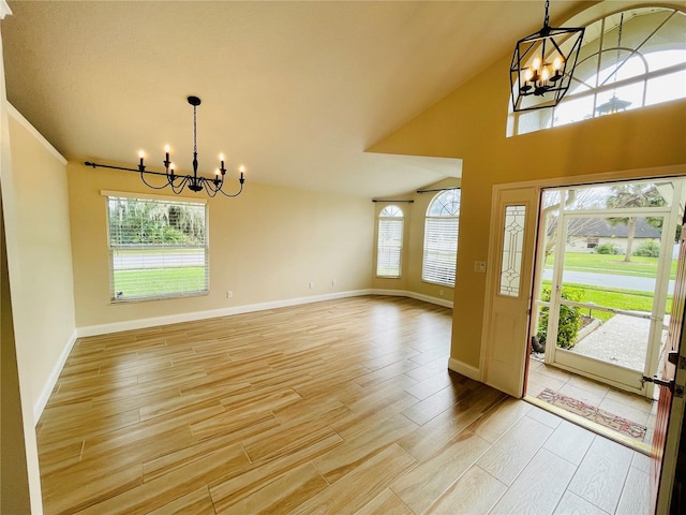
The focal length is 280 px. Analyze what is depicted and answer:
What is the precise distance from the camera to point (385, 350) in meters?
3.93

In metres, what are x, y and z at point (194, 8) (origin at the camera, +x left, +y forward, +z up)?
(1.07, 2.04, 1.80)

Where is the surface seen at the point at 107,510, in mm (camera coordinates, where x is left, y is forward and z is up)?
(1362, 1631, -1461)

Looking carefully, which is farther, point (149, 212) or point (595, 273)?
point (149, 212)

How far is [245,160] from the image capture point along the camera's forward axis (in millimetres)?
4387

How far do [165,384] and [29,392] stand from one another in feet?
7.09

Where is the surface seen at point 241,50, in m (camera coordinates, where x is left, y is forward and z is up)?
(0.87, 2.41, 1.77)

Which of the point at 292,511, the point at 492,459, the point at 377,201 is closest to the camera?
the point at 292,511

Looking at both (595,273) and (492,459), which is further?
(595,273)

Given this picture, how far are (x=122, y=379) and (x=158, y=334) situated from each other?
1.30 m

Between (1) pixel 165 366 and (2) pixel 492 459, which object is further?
(1) pixel 165 366

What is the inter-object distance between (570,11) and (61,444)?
555 cm

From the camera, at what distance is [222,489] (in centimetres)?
179

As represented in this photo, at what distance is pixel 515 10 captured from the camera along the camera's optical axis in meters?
2.44

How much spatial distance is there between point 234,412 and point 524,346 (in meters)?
2.84

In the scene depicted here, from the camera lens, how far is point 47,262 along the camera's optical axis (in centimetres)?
287

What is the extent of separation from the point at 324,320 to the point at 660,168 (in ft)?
14.7

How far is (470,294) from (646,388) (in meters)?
1.98

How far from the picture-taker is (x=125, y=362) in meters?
3.35

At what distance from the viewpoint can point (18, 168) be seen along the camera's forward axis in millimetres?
2326

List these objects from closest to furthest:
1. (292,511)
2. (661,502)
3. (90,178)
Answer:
(661,502) < (292,511) < (90,178)

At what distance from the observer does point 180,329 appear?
4426mm

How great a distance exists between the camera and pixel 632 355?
3.13 metres
